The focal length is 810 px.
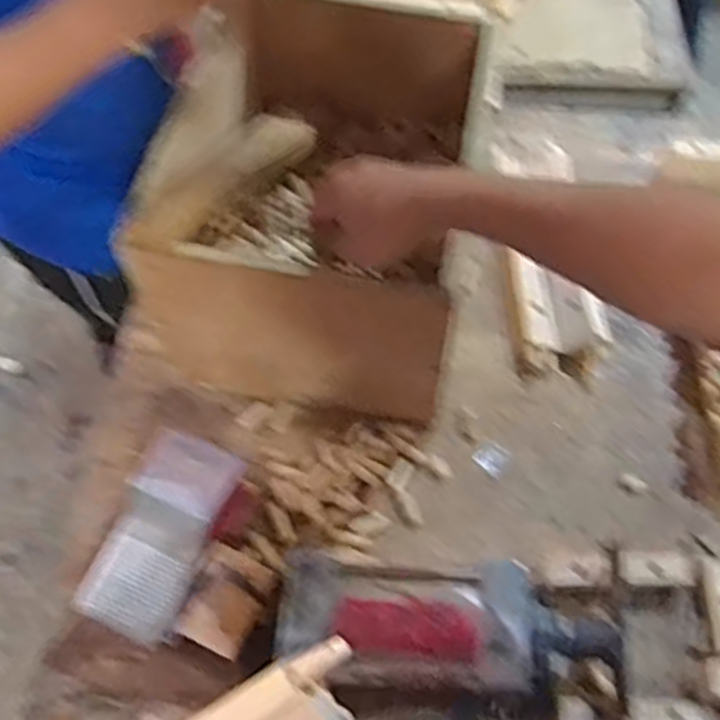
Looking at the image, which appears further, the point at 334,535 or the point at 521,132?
the point at 521,132

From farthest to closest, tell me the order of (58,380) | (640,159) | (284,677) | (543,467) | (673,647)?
(58,380), (640,159), (543,467), (673,647), (284,677)

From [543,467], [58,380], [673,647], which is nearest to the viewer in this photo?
[673,647]

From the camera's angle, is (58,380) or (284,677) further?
(58,380)

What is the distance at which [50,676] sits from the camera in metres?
0.70

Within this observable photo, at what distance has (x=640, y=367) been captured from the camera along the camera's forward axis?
0.82 meters

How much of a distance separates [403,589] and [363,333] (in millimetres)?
201

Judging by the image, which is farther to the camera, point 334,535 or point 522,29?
point 522,29

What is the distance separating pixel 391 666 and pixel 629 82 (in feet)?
2.55

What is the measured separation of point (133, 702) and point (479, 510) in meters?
0.33

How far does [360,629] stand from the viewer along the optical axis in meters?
0.62

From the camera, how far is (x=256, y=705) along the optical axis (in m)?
0.47

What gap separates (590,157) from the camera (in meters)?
0.97

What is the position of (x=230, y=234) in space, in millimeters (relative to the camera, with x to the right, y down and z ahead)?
(-123, -121, 774)

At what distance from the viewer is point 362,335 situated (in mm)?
653

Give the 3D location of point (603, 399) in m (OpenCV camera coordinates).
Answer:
(0.249, 0.040, 0.814)

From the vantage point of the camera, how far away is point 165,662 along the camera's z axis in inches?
27.40

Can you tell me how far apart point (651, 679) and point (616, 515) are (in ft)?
0.47

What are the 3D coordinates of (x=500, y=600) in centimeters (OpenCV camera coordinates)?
(10.8, 18.2, 62.4)

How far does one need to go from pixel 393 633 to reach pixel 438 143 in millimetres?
514

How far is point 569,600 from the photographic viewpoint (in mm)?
709

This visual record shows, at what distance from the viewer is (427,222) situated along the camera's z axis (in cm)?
54.4

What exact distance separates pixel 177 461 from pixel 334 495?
0.492ft
